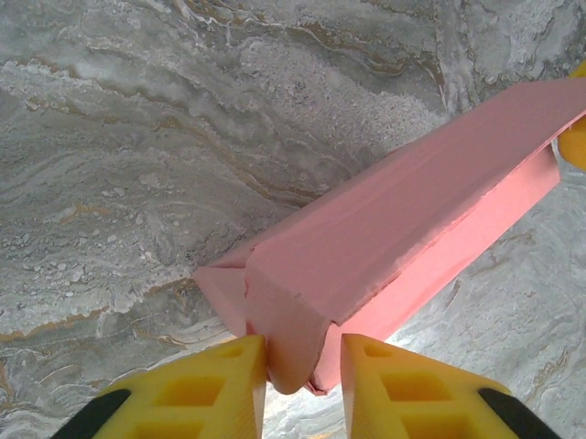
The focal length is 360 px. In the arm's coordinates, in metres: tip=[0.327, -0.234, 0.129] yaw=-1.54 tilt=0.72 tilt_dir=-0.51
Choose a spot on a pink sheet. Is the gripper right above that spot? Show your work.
Pink sheet: at (361, 258)
Where the gripper would land: (302, 355)
Offset right in the picture: about 0.011 m
Offset up in the picture: about 0.025 m
Picture right, in the arm's axes = (cos(yaw), sin(yaw)) = (cos(-1.54), sin(-1.54)) = (0.031, -1.000)
Picture up, in the arm's axes = (-sin(yaw), cos(yaw)) = (1.000, 0.031)
Move = offset right * picture right + offset up * picture up = 0.011 * (0.031, -1.000) + 0.025 * (1.000, 0.031) = (0.025, -0.010) m
New position = tip + move = (0.327, -0.234) + (0.025, -0.010) = (0.352, -0.244) m
Distance to move = sqrt(0.025^2 + (-0.010)^2) = 0.027 m
Lined up (within 0.02 m)? 0.027 >= 0.02, so no
